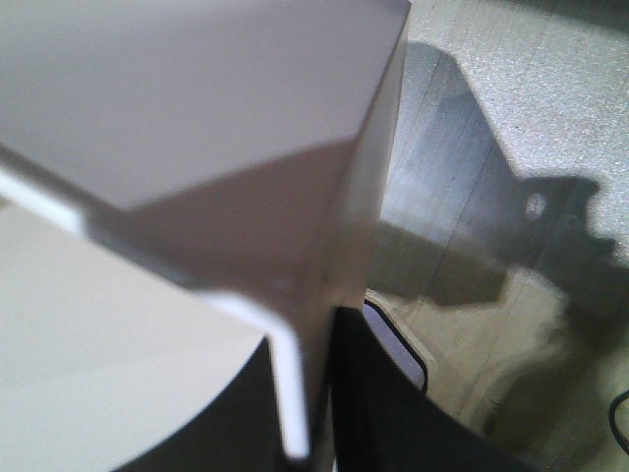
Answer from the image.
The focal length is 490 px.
Q1. What's the straight distance from the spot near <197, 118> over to pixel <102, 306>? Round it.
A1. 0.24m

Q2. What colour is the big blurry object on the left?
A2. Greyish white

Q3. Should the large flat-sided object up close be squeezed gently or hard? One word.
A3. Gently

Q4. So how far away from us is the spot near <197, 118> in this picture? Round it.
A4. 0.10m

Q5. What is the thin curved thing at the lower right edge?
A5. A black cable

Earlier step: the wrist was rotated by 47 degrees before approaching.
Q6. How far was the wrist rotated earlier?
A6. 47 degrees

